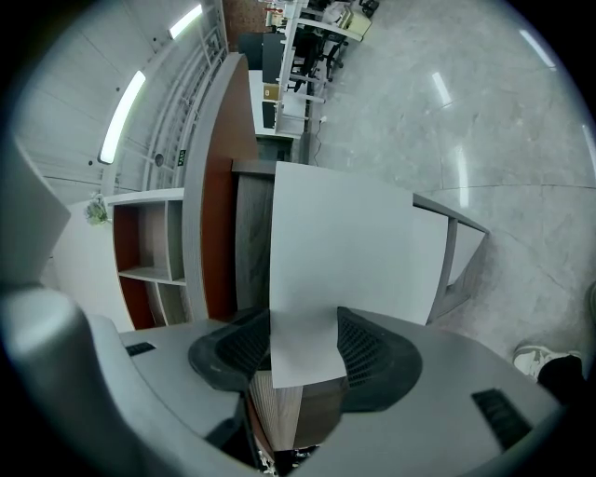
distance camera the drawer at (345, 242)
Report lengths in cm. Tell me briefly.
9.3 cm.
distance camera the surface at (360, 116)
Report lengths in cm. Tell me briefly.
97.0 cm.
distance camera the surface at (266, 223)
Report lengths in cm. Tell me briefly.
12.3 cm.
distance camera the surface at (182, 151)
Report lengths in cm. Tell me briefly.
194.3 cm.
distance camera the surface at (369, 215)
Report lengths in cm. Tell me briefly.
9.3 cm.
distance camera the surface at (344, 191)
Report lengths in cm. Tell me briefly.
9.0 cm.
